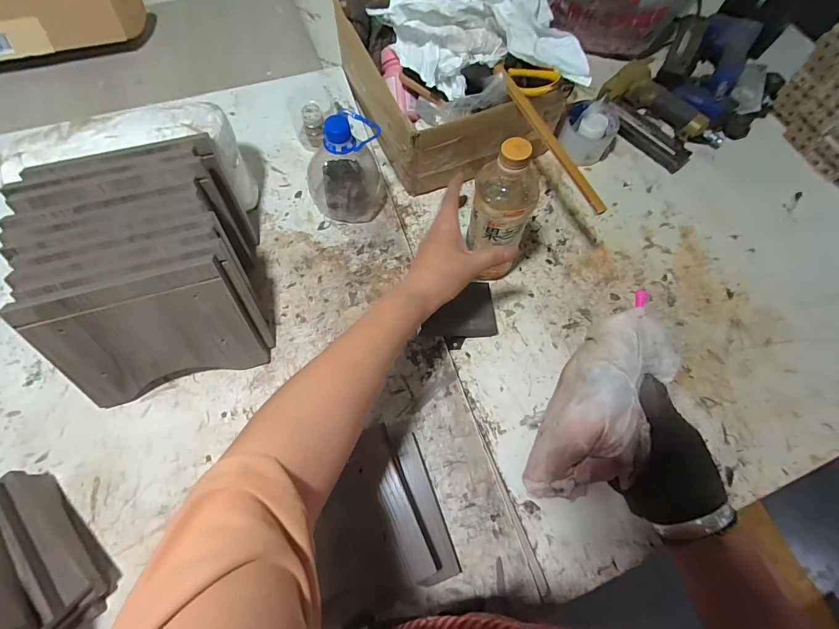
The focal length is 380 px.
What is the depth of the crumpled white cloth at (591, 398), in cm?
33.4
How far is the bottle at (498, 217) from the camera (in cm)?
45.2
